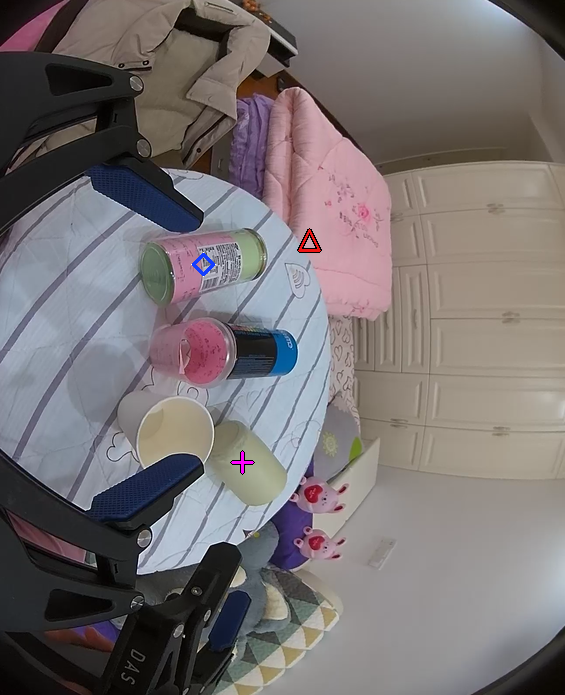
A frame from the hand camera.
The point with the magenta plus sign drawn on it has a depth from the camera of 0.286m.
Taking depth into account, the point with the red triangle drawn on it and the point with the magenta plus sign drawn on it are 0.707m apart.
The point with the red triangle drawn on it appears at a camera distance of 0.800m.
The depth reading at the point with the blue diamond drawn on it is 0.232m.
